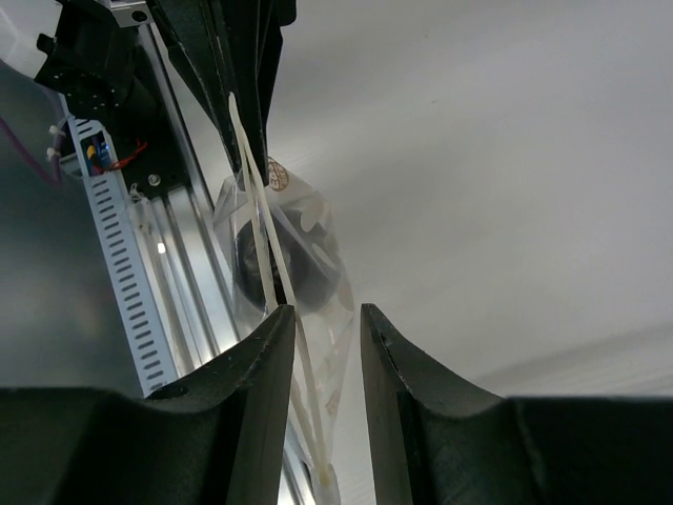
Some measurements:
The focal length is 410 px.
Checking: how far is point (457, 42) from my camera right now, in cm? approx. 47.7 centimeters
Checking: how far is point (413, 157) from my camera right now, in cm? approx. 45.1 centimeters
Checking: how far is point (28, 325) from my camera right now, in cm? approx. 44.5 centimeters
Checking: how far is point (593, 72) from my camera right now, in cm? approx. 45.6 centimeters
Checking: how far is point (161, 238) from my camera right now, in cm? approx. 45.5 centimeters
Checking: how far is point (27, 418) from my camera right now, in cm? approx. 3.2 centimeters
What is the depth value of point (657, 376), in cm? approx. 38.6 centimeters
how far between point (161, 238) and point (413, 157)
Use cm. approx. 29.2 centimeters
